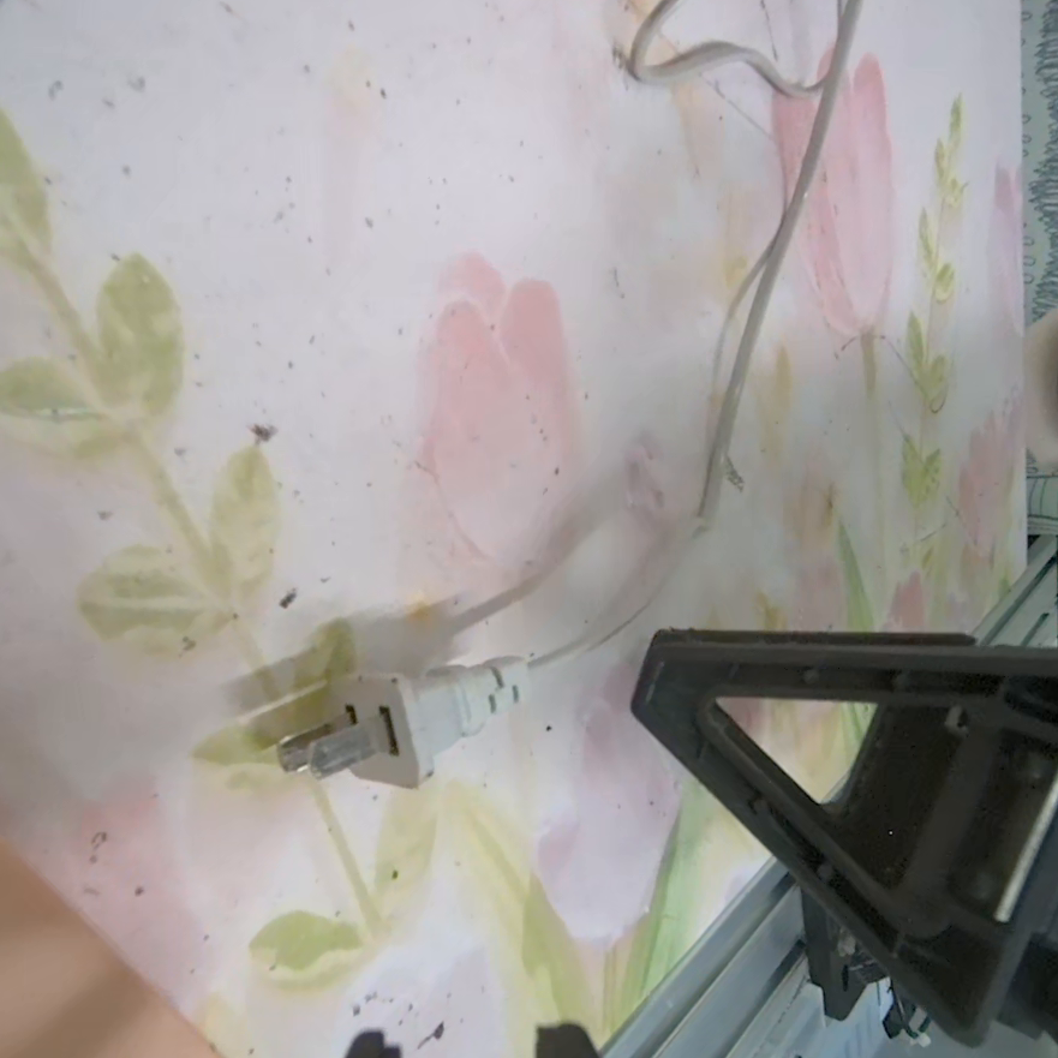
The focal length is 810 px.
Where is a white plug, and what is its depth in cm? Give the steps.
Location: (401, 717)
Edges: (400, 675), (411, 787)
Span in pixels = sqrt((411 - 400)**2 + (787 - 675)**2) = 113 px
Actual span ~ 1.9 cm
Distance from the camera = focal length * actual span / span in pixels = 810 * 1.9 / 113 = 13.6 cm
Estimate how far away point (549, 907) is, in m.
0.211
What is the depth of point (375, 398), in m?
0.164
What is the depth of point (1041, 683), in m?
0.139
